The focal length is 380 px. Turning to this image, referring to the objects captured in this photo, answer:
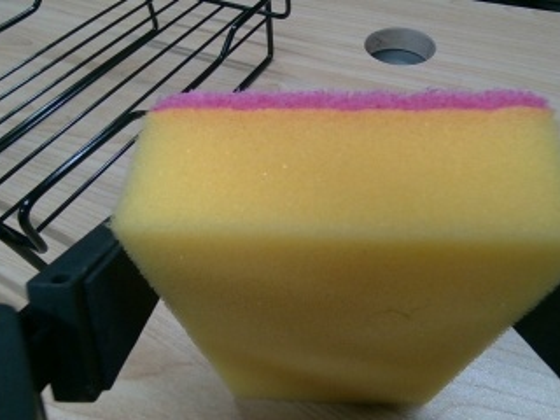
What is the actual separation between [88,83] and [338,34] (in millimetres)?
185

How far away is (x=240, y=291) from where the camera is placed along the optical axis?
0.067 m

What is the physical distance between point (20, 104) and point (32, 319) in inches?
9.90

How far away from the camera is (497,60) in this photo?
253 millimetres

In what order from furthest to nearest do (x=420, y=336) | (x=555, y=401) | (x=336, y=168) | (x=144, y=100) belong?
1. (x=144, y=100)
2. (x=555, y=401)
3. (x=420, y=336)
4. (x=336, y=168)

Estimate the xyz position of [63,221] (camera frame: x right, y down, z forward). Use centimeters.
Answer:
(-11.0, 0.6, 19.6)

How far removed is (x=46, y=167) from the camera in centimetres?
22.2

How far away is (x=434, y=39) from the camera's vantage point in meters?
0.273

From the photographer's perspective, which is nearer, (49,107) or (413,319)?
(413,319)

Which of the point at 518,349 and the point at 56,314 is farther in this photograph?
the point at 518,349

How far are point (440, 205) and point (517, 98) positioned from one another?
0.025 meters

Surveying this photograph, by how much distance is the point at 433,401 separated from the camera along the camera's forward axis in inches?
5.28

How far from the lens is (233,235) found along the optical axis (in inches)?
2.15

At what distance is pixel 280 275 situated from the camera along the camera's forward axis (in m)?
0.062

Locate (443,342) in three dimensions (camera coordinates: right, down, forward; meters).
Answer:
(0.035, 0.028, 0.080)

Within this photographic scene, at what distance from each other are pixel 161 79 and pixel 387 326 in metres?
0.245

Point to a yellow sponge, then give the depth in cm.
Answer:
(354, 245), 5.3 cm

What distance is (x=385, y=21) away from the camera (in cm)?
29.2
